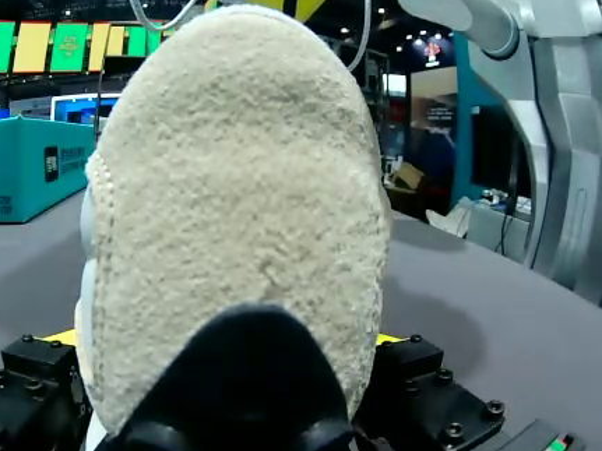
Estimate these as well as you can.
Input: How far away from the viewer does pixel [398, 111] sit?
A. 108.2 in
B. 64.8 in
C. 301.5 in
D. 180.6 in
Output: D.
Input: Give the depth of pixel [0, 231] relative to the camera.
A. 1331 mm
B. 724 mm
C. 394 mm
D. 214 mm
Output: D.
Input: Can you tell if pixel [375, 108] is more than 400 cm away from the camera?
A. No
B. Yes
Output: A.
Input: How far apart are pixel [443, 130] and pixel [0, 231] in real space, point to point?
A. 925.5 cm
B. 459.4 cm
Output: B.
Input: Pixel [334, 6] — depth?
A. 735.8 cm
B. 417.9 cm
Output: B.
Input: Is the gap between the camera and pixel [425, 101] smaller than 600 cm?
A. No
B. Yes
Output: B.
